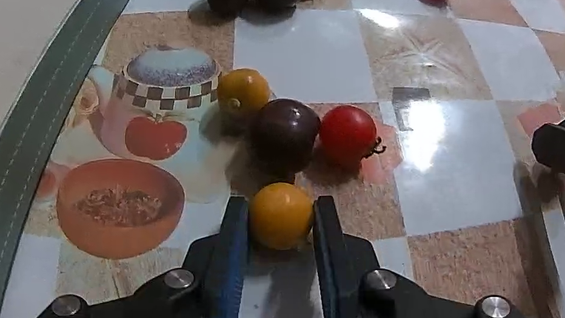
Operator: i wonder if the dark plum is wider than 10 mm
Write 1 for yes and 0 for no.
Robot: 1
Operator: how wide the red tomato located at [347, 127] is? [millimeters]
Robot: 23 mm
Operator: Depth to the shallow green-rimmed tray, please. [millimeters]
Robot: 130 mm
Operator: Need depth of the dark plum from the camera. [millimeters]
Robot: 131 mm
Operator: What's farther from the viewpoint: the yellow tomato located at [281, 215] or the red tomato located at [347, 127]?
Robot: the red tomato
